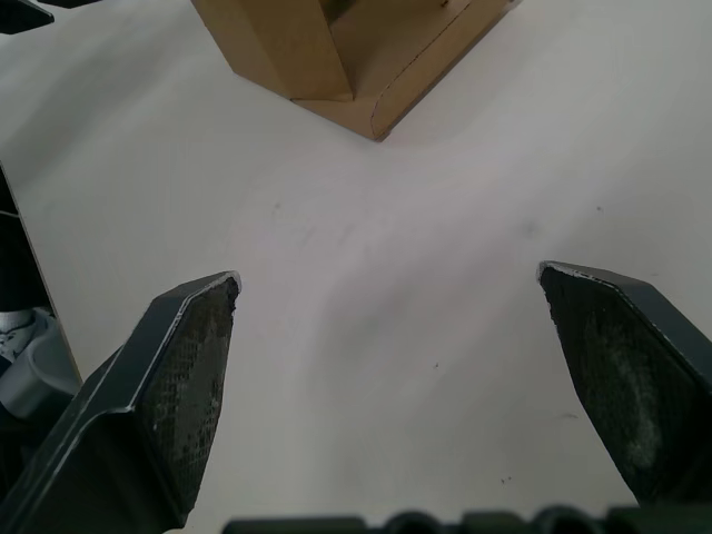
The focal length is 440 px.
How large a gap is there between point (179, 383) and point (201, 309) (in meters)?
0.01

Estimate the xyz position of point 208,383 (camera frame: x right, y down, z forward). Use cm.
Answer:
(-2.7, 2.2, 7.9)

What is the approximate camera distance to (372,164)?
0.618 ft

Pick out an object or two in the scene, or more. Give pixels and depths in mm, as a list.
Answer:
- box (334, 50): 180 mm

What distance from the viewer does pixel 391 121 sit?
19.4cm

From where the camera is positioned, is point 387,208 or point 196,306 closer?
point 196,306

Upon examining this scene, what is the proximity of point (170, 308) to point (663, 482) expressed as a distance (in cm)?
8.0

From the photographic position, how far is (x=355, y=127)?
199 mm

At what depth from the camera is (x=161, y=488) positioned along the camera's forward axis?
0.06 m

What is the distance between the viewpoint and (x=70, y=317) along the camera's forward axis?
219 millimetres

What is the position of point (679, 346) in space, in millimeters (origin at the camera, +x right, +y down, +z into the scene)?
(46, 12, 62)

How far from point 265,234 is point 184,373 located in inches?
4.98

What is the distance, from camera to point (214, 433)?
0.265 feet

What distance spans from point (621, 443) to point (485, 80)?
15.8cm

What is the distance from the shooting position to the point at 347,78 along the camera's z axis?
7.72 inches

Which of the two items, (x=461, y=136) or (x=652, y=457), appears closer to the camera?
(x=652, y=457)

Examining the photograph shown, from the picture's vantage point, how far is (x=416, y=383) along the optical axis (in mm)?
136
